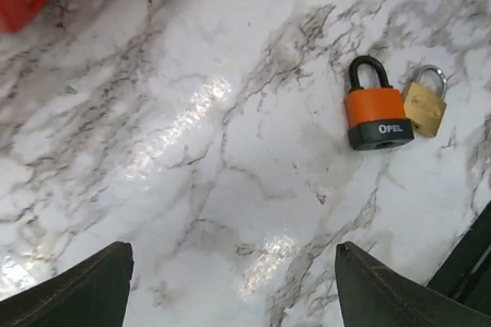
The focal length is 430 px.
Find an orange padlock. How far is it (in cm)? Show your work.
Position in the image: (377, 123)
Edge pixels: (345, 105), (402, 98)
Size in pixels = √((402 - 345)² + (105 - 98)²) = 57 px
True size ≈ 4.3 cm
Depth = focal length · true size / size in pixels = 430 · 4.3 / 57 = 32.4 cm
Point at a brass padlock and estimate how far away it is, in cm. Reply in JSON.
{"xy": [424, 105], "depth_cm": 33.7}
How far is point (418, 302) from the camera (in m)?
0.091
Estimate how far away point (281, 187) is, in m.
0.303
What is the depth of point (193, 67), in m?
0.294
